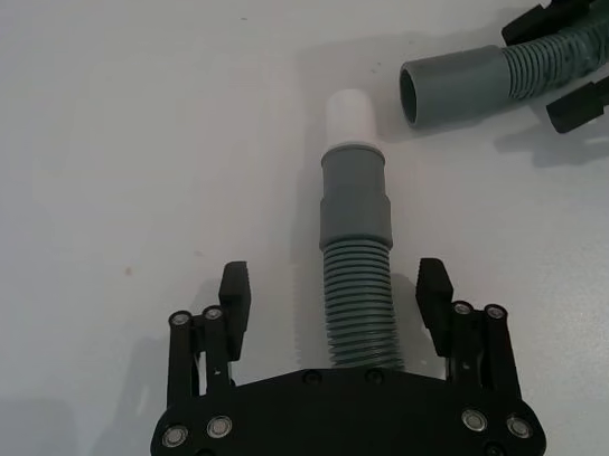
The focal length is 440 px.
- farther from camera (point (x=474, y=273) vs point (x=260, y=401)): Point (x=474, y=273).
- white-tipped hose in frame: 1.
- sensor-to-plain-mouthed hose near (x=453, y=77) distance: 14.9 centimeters.
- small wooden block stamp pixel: Not in the image.
